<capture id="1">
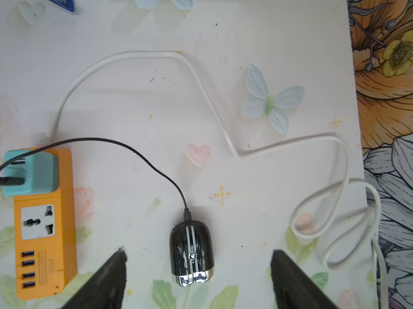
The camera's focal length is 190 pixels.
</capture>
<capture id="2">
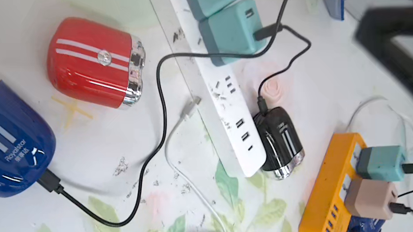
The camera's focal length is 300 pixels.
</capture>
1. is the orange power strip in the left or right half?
right
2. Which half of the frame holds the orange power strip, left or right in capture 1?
left
